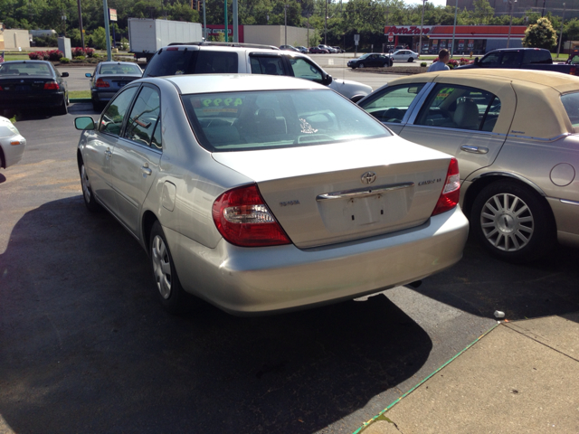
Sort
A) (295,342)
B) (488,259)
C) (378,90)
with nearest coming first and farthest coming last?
(295,342), (488,259), (378,90)

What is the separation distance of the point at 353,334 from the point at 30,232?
3.67 meters

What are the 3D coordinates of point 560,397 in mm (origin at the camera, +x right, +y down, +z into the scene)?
(1451, 966, 2848)

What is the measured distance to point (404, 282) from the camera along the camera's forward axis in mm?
3240

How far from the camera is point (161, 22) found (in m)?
42.9

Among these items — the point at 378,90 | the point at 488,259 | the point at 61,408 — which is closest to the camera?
the point at 61,408

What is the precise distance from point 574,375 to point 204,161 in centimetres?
248

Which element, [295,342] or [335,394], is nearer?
[335,394]

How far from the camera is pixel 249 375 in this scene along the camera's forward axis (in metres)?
3.03

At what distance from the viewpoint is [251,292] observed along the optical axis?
282 cm

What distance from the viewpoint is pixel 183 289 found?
11.4ft

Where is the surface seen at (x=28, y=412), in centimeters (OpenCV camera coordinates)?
(-133, 100, 271)

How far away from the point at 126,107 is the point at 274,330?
8.21ft

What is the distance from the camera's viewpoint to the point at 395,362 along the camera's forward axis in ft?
10.4

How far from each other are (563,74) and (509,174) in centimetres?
147

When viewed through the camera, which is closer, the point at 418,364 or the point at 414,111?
the point at 418,364

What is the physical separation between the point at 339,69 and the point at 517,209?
43.3 m

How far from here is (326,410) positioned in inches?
108

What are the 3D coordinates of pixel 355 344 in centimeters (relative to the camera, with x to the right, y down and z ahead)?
(42, 81, 339)

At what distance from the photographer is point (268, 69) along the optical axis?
9.65 meters

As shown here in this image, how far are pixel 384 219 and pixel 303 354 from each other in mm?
968

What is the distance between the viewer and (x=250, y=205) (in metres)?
2.84

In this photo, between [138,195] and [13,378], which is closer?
[13,378]
